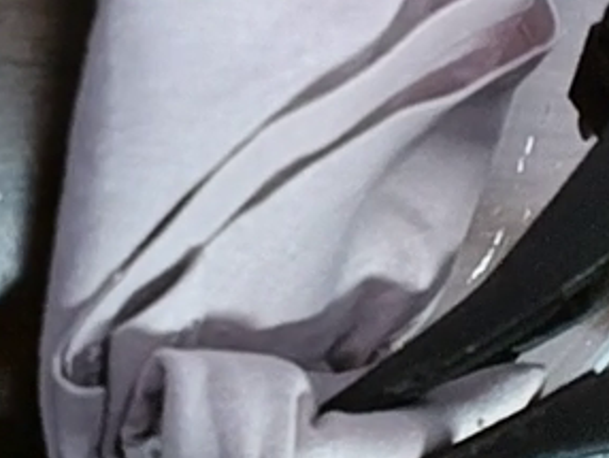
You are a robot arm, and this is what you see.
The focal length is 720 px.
From the lens, the surface at (478, 52) is about 13.4 cm away.
In this image, the depth of the surface at (169, 260) is roughly 9.2 cm.
Measured from the camera, the surface at (467, 148) is 14.1 cm away.
The nearer to the camera, of the surface at (328, 201) and the surface at (3, 160), is the surface at (3, 160).
Relative to the camera, the surface at (373, 320) sits at a depth of 12.9 cm.
The camera is separated from the surface at (384, 205) by 12.9 cm.
